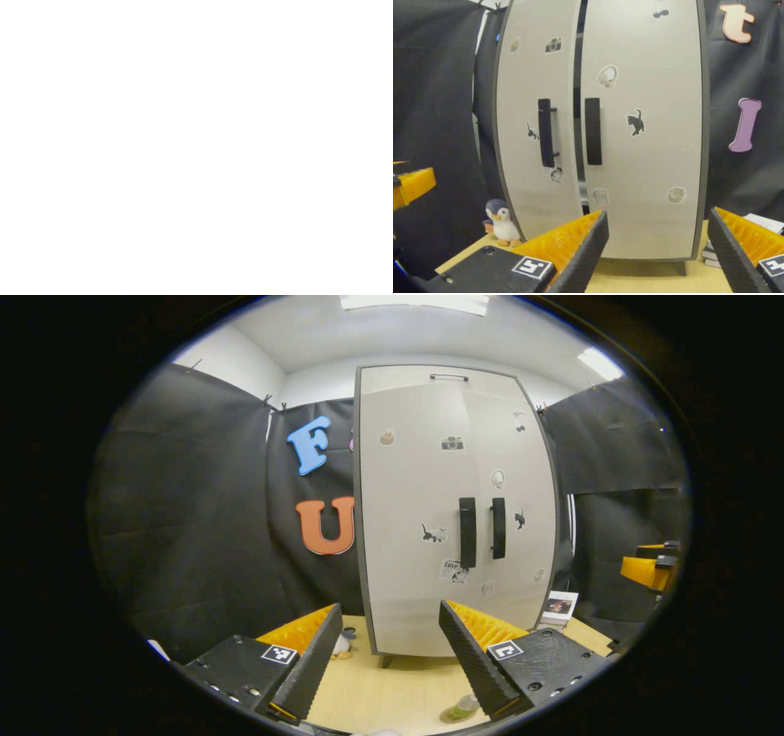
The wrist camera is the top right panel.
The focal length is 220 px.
<question>Is the toy penguin near <500, 222> farther from the camera than the narrow dark slit near <577, 86>, or is it the other way around?</question>
<answer>The toy penguin</answer>
<question>Depth estimate for the spot at pixel <749, 7>, please.</question>
<answer>62.1 cm</answer>
<question>Between the spot at pixel <647, 258> and the spot at pixel <745, 154>, what's closest to the camera?</question>
<answer>The spot at pixel <647, 258></answer>
<question>Depth-wise, the spot at pixel <552, 12> or the spot at pixel <615, 286>: which comes first?</question>
<answer>The spot at pixel <552, 12></answer>
<question>Checking: how far is the spot at pixel <603, 156> from my camera right now?</question>
<answer>43.3 cm</answer>
